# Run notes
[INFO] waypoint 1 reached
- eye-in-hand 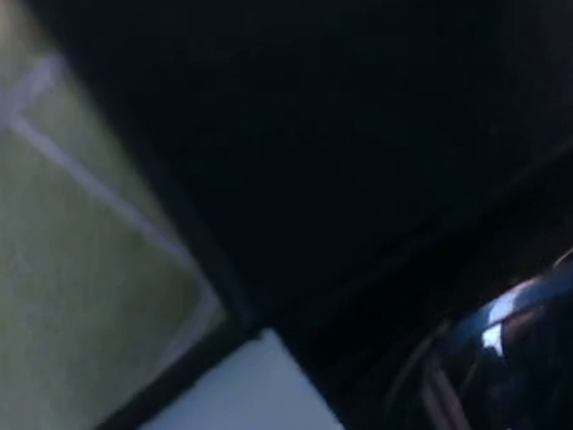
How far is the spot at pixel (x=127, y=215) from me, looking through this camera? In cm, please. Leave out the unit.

15.1

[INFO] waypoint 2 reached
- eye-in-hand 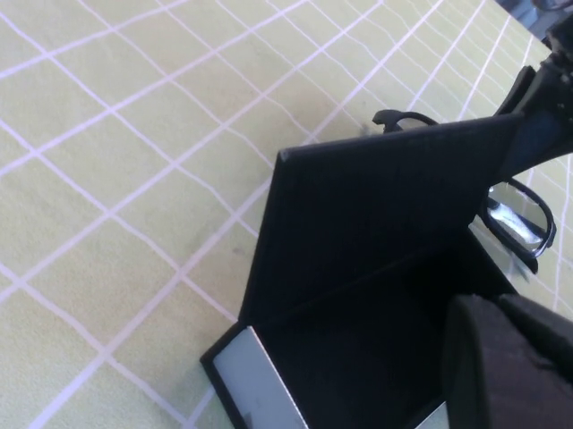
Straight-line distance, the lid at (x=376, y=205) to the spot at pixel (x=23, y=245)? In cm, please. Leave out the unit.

13.4

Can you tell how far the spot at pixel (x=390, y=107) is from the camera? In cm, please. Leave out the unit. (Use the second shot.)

40.2

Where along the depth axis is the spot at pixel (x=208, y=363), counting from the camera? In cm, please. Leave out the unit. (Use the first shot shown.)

11.9

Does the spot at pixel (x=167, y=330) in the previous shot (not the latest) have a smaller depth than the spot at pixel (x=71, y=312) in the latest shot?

Yes.

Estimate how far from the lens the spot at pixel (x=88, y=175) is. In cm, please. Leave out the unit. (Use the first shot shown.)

15.0

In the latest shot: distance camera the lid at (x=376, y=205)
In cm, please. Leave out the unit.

21.3

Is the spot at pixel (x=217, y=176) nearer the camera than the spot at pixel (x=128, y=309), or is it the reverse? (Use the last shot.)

spot at pixel (x=128, y=309)

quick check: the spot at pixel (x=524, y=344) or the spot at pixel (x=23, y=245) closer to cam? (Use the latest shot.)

spot at pixel (x=524, y=344)

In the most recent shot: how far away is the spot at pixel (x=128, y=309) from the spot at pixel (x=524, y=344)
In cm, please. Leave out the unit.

15.8

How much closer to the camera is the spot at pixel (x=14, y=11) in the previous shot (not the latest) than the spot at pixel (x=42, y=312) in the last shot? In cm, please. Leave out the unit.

3.3

